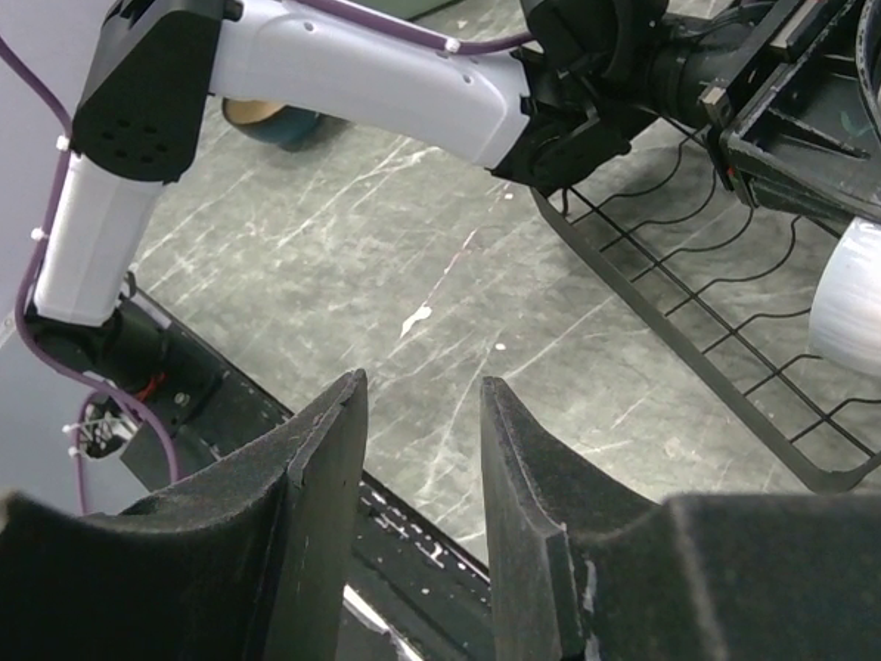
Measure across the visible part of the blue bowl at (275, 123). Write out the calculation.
Physical size ~ 9.5 cm
Edge pixels: (223, 112), (310, 132)
Size in the image = sqrt((310 - 223)**2 + (132 - 112)**2) = 89 px
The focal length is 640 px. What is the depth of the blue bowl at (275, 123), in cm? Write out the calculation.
Distance from the camera = focal length * physical size / size in the image = 640 * 9.5 / 89 = 68.3 cm
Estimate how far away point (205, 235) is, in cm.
71.1
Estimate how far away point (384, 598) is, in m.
0.431
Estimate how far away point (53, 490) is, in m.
0.616
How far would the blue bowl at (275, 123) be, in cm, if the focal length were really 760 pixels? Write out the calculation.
Distance from the camera = focal length * physical size / size in the image = 760 * 9.5 / 89 = 81.1 cm
